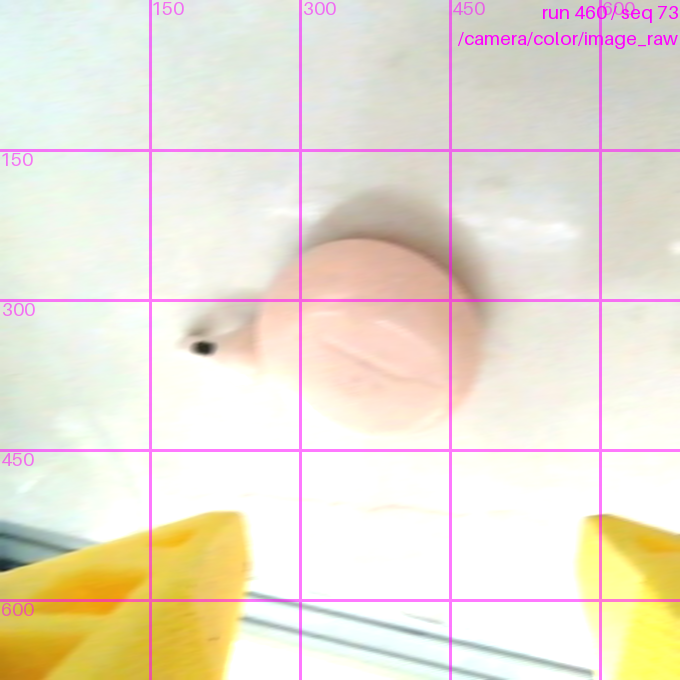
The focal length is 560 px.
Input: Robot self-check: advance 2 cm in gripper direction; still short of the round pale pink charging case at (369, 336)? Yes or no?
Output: Yes
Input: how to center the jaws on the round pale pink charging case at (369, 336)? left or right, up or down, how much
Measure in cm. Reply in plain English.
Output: Jog 0.9 cm left and 2.3 cm up.
